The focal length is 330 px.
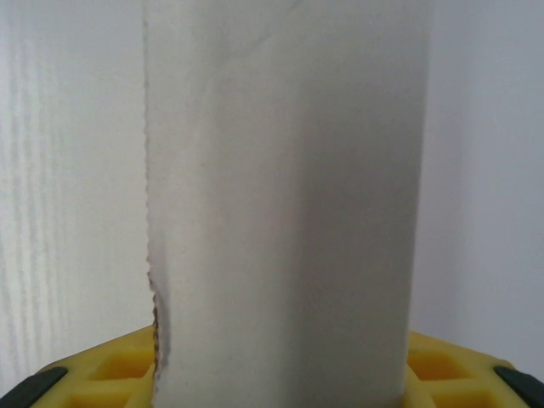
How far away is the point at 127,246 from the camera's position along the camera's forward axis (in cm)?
16.6

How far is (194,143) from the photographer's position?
55 mm

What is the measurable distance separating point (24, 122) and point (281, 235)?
15.6cm

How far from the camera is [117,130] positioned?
0.162 m

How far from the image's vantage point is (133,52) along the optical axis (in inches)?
6.36

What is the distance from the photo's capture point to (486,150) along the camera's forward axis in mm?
226

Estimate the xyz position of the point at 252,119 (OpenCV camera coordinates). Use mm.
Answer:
(-3, -14, 54)

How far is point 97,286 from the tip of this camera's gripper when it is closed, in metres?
0.114

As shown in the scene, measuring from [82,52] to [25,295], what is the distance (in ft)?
0.389

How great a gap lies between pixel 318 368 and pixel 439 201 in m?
0.195

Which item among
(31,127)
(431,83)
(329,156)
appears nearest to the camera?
(329,156)

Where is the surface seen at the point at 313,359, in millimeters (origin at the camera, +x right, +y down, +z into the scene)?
(7, 27, 58)

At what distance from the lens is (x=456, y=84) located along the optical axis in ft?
0.707

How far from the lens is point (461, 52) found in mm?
214

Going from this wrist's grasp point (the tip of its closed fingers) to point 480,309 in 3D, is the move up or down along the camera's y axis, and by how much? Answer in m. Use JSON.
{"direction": "down", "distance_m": 0.041}

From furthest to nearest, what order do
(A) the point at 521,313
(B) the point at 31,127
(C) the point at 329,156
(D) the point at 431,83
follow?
(A) the point at 521,313 > (D) the point at 431,83 > (B) the point at 31,127 > (C) the point at 329,156

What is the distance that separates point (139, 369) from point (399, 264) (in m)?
0.055

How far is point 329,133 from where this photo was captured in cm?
5.4

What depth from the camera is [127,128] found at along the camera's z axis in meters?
0.163

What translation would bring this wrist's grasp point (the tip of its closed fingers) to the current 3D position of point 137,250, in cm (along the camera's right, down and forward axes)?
(-7.0, -1.2, 7.4)

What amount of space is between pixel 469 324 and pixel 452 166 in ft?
0.378

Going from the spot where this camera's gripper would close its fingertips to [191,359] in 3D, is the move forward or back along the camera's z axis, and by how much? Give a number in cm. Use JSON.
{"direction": "back", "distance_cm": 3.6}

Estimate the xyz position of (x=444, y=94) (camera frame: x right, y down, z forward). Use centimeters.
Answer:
(11.1, -7.1, 21.4)

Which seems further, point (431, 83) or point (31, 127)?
point (431, 83)

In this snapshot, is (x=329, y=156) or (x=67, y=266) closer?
(x=329, y=156)
